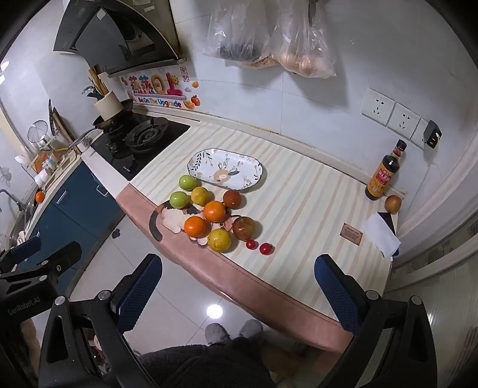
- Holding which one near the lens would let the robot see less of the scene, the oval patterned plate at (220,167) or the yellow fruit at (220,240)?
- The oval patterned plate.
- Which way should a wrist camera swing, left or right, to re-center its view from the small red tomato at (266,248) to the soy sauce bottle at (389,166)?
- Right.
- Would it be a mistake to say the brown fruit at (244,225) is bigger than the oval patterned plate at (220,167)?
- Yes.
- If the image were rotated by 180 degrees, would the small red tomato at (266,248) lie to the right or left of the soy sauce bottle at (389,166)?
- Right.
